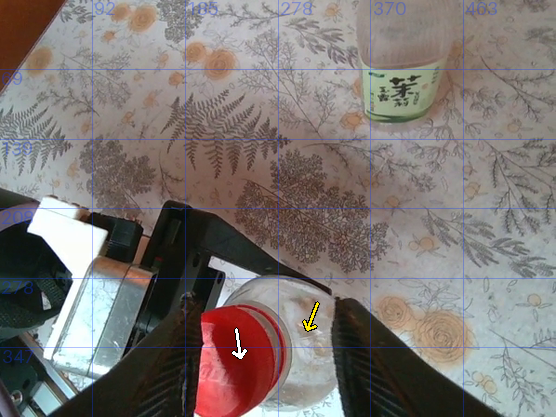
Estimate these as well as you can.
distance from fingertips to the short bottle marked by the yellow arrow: 0.06 meters.
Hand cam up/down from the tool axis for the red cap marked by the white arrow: Down.
